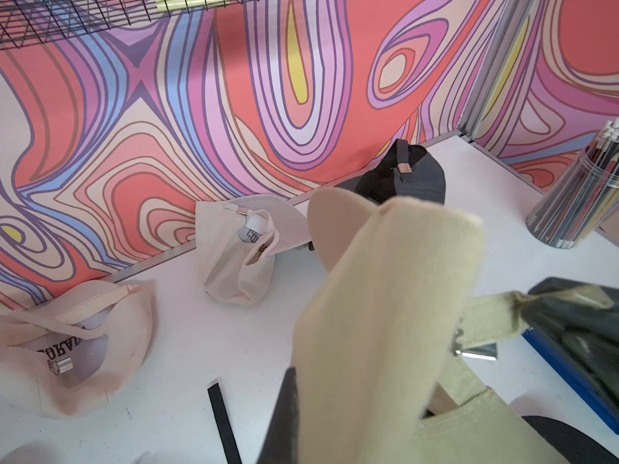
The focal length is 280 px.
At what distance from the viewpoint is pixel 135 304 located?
1.367 ft

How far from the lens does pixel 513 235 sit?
1.729ft

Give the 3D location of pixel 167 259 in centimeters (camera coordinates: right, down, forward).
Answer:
(-27.2, 4.9, 52.8)

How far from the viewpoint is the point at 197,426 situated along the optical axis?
36.1cm

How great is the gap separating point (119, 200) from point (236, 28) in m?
0.304

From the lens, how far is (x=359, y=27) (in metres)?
0.452

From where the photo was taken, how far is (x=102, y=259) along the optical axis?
1.604 ft

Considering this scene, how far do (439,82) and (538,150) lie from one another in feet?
0.856

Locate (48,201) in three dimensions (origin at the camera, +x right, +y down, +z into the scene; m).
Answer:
(-0.379, -0.041, 0.391)

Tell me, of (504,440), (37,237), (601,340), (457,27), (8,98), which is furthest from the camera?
(457,27)

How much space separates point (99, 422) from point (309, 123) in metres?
0.533

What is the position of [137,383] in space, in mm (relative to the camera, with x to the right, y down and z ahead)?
(-244, 201, 392)

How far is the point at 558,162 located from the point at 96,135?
0.849 m

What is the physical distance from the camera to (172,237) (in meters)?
0.532

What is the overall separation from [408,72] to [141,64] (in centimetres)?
47.3

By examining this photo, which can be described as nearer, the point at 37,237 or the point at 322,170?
the point at 37,237

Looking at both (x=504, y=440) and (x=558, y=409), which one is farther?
(x=558, y=409)

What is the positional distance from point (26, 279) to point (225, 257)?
1.054 ft

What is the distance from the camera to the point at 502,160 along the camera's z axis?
71.5cm

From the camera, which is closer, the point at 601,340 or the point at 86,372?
the point at 601,340

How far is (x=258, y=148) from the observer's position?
507mm

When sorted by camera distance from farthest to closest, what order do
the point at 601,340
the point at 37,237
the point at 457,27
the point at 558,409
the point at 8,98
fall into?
the point at 457,27, the point at 37,237, the point at 558,409, the point at 8,98, the point at 601,340

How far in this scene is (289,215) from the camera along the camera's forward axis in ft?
1.788
